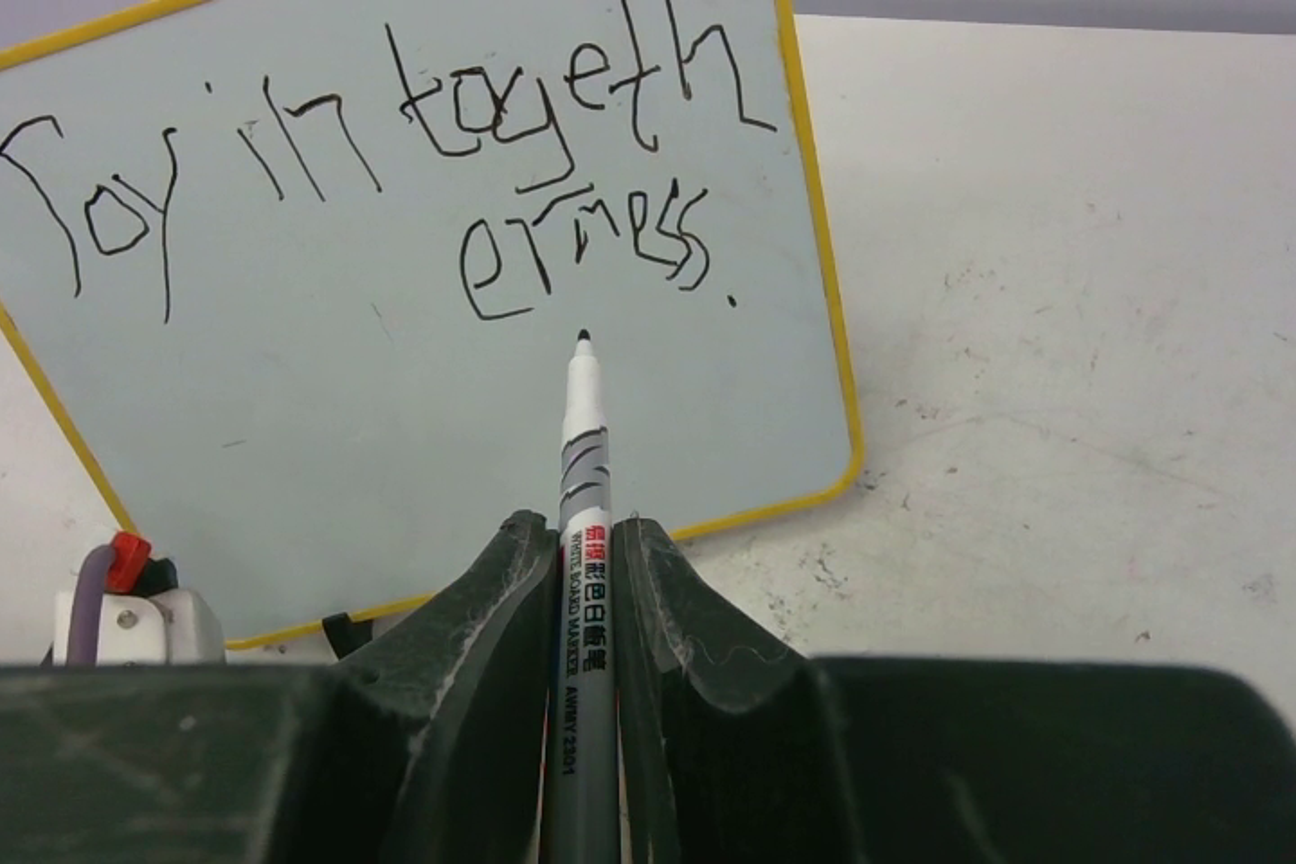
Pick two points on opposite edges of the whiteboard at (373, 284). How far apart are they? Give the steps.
Real span ~ 34.8 cm
Edges: (21, 355), (820, 195)
Span in the image = sqrt((820 - 21)**2 + (355 - 195)**2) = 815 px
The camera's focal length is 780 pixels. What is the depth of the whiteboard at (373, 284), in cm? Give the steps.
Depth = focal length * real span / span in the image = 780 * 34.8 / 815 = 33.3 cm
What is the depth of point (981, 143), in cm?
49.7
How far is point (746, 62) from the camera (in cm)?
29.8
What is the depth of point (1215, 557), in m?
0.34
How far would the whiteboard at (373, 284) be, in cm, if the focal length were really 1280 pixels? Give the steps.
Depth = focal length * real span / span in the image = 1280 * 34.8 / 815 = 54.7 cm
